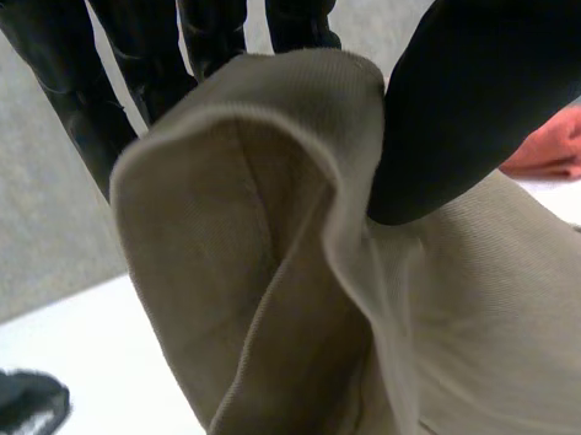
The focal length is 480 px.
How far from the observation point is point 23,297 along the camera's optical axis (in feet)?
2.094

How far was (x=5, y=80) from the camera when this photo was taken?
0.609 metres

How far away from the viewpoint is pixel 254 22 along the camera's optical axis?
77.3 centimetres

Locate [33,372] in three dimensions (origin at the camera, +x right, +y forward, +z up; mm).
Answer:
(-196, 358, -119)

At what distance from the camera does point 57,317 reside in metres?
0.584

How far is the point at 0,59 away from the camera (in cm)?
60.5

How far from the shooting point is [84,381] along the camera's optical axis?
0.393m

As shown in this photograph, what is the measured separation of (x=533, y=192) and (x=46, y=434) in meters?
0.541

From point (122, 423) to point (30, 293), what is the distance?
0.404 metres

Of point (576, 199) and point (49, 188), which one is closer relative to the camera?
point (576, 199)

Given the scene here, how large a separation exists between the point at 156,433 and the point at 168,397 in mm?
37

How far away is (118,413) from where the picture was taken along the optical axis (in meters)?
0.331

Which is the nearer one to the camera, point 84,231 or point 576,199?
point 576,199

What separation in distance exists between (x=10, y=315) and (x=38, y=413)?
0.351m

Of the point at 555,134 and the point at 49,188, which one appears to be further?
the point at 49,188

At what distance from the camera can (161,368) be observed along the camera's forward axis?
1.249 ft

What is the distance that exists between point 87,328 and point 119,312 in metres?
0.037

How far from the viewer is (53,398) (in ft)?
1.136

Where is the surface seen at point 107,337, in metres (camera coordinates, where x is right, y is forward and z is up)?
(-0.183, 0.472, -0.120)

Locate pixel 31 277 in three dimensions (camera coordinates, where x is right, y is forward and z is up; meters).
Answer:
(-0.351, 0.641, -0.081)

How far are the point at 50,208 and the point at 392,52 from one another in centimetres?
65.5
